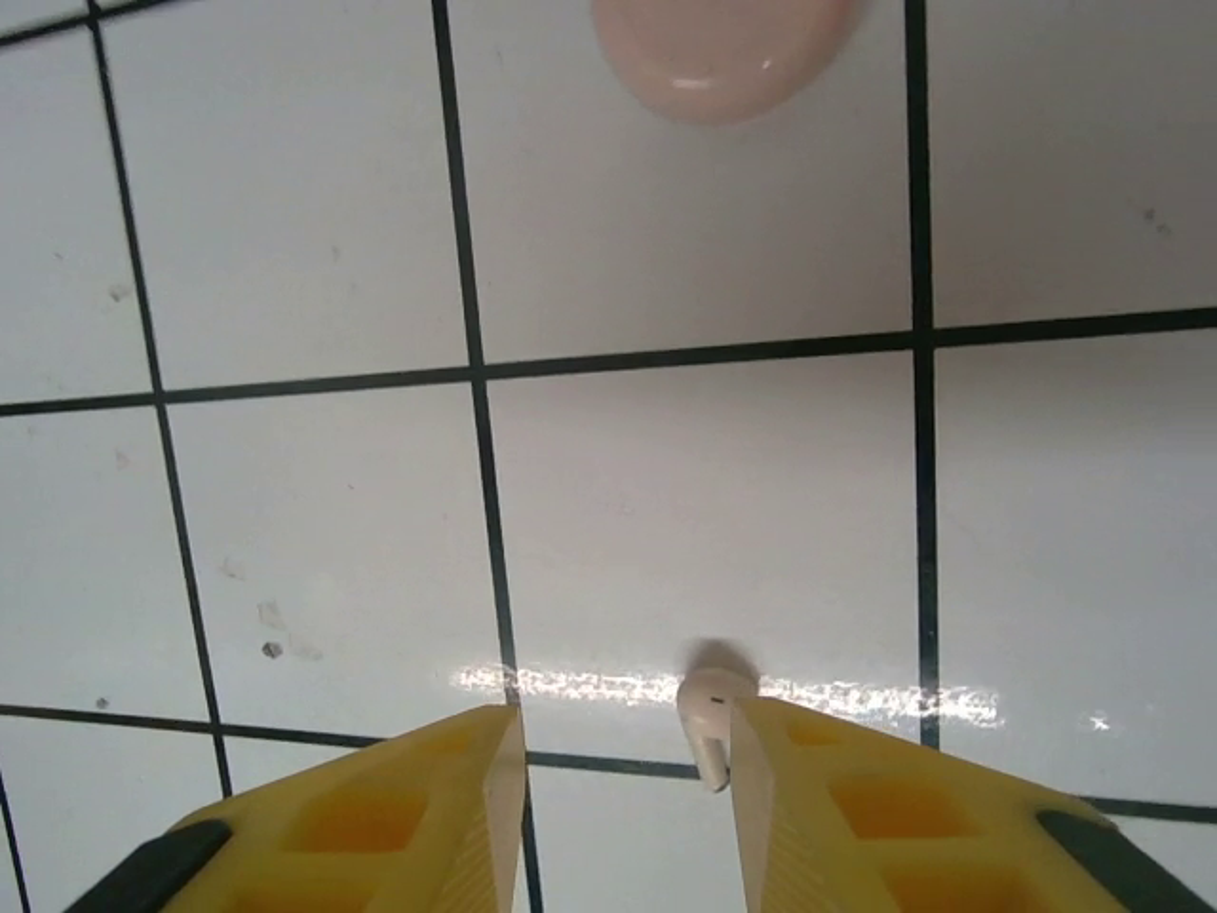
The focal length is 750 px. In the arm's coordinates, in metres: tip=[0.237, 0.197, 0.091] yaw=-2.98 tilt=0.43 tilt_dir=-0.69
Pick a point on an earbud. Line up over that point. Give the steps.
Earbud: pixel (708, 693)
Going straight down, the gripper lands at: (727, 564)
Gap right in the image: about -0.003 m
Gap up in the image: about -0.029 m
Image right, in the arm's axes = (cos(yaw), sin(yaw)) = (cos(-2.98), sin(-2.98)) = (-0.987, -0.161)
Image up, in the arm's axes = (-sin(yaw), cos(yaw)) = (0.161, -0.987)
Move = gap right * image right + gap up * image up = -0.003 * (-0.987, -0.161) + (-0.029) * (0.161, -0.987) = (-0.002, 0.029) m
Target = tip + move = (0.237, 0.197) + (-0.002, 0.029) = (0.235, 0.226) m
Length of the move = sqrt((-0.002)^2 + 0.029^2) = 0.029 m
Lined up to begin with (within 0.02 m)? 0.029 >= 0.02, so no
